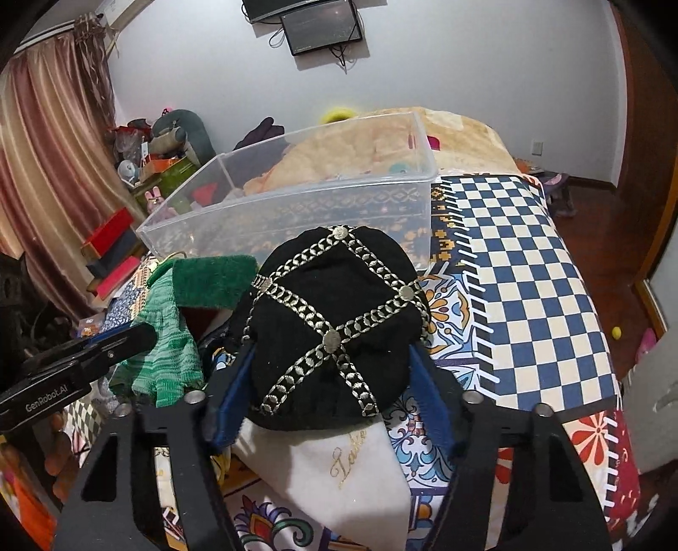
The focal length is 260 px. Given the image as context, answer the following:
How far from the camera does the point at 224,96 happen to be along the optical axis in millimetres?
1273

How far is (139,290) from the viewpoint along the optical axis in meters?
0.28

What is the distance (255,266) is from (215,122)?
180.2 centimetres

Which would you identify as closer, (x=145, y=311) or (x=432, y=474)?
(x=432, y=474)

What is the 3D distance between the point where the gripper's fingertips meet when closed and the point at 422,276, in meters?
0.09

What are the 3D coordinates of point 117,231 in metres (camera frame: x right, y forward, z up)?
(-0.955, 0.865, 0.222)

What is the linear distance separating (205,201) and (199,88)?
1.68 m

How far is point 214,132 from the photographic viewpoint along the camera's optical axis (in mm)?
1471

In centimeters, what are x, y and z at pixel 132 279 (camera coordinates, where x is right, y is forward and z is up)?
(-29.8, 31.1, 0.3)

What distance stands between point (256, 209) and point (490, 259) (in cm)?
16.4

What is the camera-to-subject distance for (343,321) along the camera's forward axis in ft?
0.36

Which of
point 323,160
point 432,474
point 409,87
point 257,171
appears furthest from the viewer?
point 409,87

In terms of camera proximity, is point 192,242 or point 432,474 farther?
point 192,242

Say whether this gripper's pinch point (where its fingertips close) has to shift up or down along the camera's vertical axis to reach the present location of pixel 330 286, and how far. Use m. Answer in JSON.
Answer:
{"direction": "up", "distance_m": 0.034}

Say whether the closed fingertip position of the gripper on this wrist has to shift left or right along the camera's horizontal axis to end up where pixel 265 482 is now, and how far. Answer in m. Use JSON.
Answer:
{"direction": "left", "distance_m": 0.035}

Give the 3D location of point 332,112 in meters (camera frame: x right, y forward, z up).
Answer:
(0.010, 1.318, 0.996)

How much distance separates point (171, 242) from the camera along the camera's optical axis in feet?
0.66

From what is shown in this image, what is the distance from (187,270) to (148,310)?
0.05 metres

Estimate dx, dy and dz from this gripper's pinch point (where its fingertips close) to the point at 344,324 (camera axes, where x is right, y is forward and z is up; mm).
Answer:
(4, -21, 19)

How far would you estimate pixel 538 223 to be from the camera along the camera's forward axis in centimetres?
16.8

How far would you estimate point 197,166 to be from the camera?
1.48 meters

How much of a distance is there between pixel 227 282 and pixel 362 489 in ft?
0.46

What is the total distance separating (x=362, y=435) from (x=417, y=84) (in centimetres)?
160.2

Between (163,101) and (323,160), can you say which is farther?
(163,101)

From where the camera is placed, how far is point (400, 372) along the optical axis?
105 mm

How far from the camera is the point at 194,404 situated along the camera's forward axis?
68mm

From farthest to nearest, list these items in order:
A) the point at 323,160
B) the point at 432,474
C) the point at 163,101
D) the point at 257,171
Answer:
the point at 163,101, the point at 257,171, the point at 323,160, the point at 432,474
